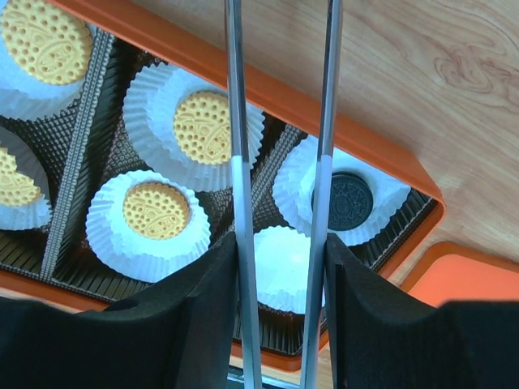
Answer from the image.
[request] How long is a straight line from the fingertips to the lid near (456, 273)?
[reply] Around 230 millimetres
[request] How far past the fingertips, in the pointing direction, is the golden cookie near (200, 119)?
[reply] Around 97 millimetres
[request] Is the golden cookie near (200, 119) sitting left or right of the fingertips?
[reply] Left
